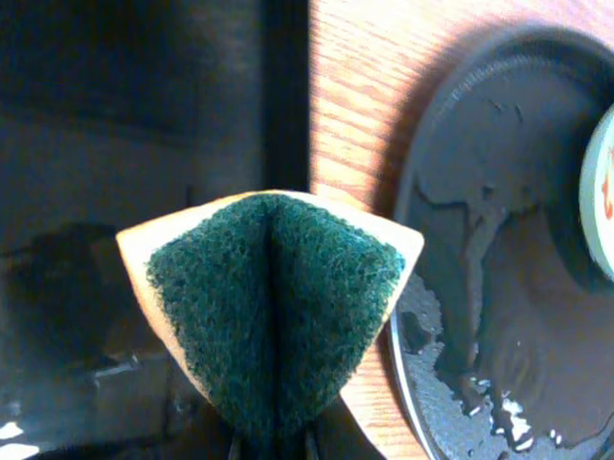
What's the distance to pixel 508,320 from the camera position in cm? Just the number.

30.3

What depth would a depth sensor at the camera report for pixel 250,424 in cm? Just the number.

6.5

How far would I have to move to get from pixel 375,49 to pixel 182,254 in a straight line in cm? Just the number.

23.3

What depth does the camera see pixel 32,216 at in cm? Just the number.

16.2

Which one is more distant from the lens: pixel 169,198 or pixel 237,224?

pixel 169,198

